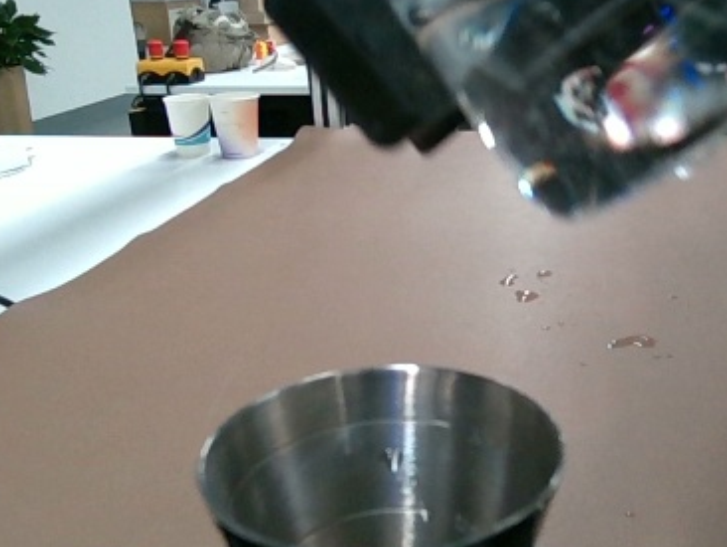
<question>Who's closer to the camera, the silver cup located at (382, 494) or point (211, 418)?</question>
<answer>The silver cup located at (382, 494)</answer>
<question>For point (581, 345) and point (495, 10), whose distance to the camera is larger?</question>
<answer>Point (581, 345)</answer>
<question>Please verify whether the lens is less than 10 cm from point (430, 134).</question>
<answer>No</answer>
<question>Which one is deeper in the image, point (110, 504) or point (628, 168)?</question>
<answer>Point (110, 504)</answer>
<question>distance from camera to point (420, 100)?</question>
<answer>16.1 cm</answer>
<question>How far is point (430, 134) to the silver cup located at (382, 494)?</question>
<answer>7.6 cm</answer>
